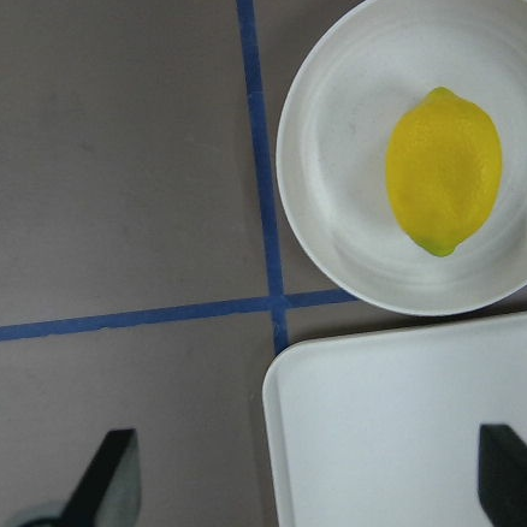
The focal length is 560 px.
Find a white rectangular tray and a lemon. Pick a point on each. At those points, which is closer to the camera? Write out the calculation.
White rectangular tray: pixel (374, 415), depth ~ 39.1 cm
Lemon: pixel (444, 154), depth ~ 29.7 cm
Comparison: 29.7 < 39.1
Closer: lemon
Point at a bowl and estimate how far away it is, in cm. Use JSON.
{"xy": [471, 36], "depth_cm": 33.7}
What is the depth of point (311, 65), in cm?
32.0
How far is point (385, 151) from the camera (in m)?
0.352
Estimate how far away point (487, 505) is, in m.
0.140
